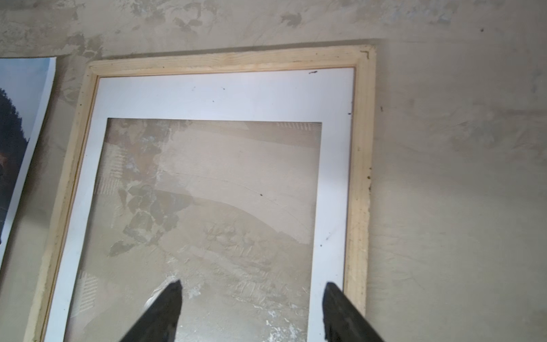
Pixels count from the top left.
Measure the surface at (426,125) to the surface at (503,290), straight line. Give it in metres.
0.128 metres
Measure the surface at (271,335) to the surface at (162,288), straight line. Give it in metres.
0.117 metres
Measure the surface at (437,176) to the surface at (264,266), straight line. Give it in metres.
0.165 metres
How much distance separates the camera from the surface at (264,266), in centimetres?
21.5 centimetres
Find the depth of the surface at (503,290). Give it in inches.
7.4 inches
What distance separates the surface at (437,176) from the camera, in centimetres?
20.5 centimetres
